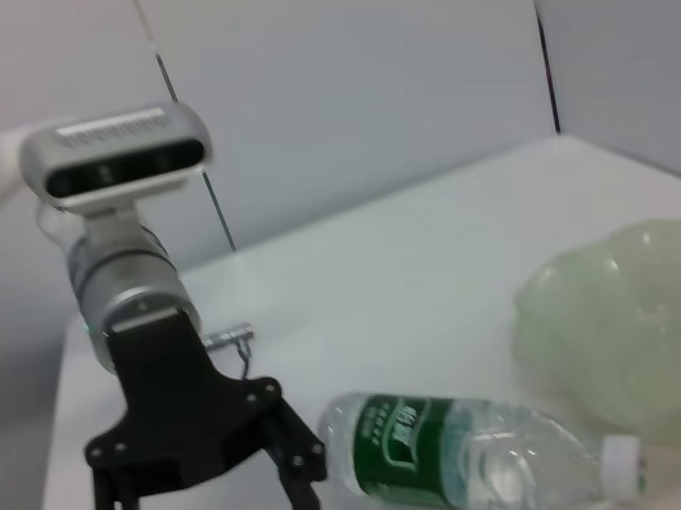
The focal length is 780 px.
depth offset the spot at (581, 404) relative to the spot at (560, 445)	9 cm.
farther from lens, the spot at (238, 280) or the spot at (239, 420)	The spot at (238, 280).
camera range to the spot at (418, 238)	78 cm.
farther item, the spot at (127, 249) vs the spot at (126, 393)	The spot at (127, 249).
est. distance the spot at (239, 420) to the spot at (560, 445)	17 cm.
